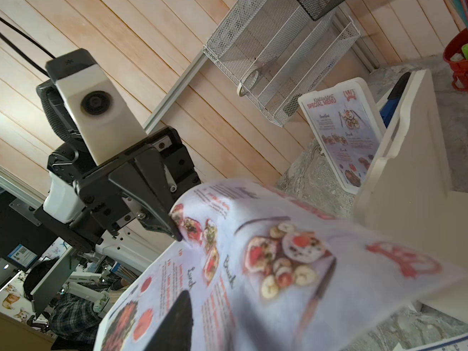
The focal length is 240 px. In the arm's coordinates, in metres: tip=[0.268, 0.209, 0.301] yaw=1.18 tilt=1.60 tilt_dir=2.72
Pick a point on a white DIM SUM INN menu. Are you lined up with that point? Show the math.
White DIM SUM INN menu: pixel (309, 295)
Where the gripper would land, going straight down: below the image
Gap right in the image ~ 0.032 m
Gap up in the image ~ -0.016 m (measured in the arm's xy plane; from this camera angle, the point appears above the landing spot)
Image right, in the arm's axes = (cos(yaw), sin(yaw)) = (cos(1.18), sin(1.18)) = (0.381, 0.925)
Image up, in the arm's axes = (-sin(yaw), cos(yaw)) = (-0.925, 0.381)
Move = gap right * image right + gap up * image up = 0.032 * (0.381, 0.925) + (-0.016) * (-0.925, 0.381) = (0.027, 0.024) m
New position = tip + move = (0.268, 0.209) + (0.027, 0.024) = (0.295, 0.233) m
Distance to move = sqrt(0.027**2 + 0.024**2) = 0.036 m
Lined up (within 0.02 m)? 0.036 >= 0.02, so no
